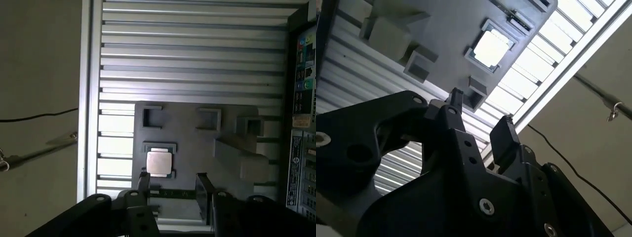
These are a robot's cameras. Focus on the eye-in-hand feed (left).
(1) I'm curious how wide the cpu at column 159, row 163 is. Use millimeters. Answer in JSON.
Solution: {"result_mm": 43}
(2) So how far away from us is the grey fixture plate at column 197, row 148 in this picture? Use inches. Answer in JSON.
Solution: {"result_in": 13.5}
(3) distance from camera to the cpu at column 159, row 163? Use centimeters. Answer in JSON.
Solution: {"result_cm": 33.0}
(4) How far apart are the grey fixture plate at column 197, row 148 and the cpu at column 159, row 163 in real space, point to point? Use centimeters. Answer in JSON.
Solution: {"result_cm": 7.3}
